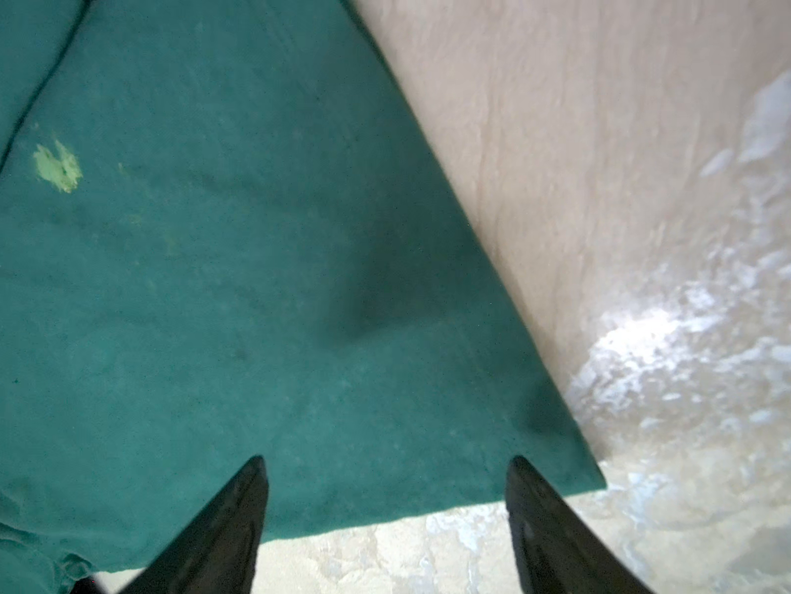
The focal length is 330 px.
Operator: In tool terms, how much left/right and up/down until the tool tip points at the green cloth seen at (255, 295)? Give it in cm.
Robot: Left by 4.9 cm, up by 2.9 cm
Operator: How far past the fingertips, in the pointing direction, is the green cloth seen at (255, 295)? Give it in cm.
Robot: 5.4 cm
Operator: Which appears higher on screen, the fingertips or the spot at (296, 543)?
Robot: The fingertips
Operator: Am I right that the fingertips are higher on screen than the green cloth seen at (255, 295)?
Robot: No
